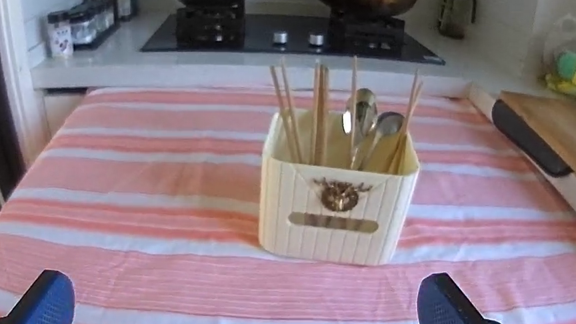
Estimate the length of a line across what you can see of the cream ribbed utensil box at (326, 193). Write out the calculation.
Real size ≈ 15.6 cm
Endpoints: (261, 180), (407, 210)
Size in the image = √((407 − 261)² + (210 − 180)²) = 149 px
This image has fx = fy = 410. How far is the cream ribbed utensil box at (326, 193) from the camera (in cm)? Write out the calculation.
Distance = focal length × real size ÷ size in the image = 410 × 15.6 ÷ 149 = 42.9 cm
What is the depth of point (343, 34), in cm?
104.7
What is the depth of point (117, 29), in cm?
112.8
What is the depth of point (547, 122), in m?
0.62
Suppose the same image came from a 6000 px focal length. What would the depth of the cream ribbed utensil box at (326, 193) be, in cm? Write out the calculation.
Distance = focal length × real size ÷ size in the image = 6000 × 15.6 ÷ 149 = 628.2 cm
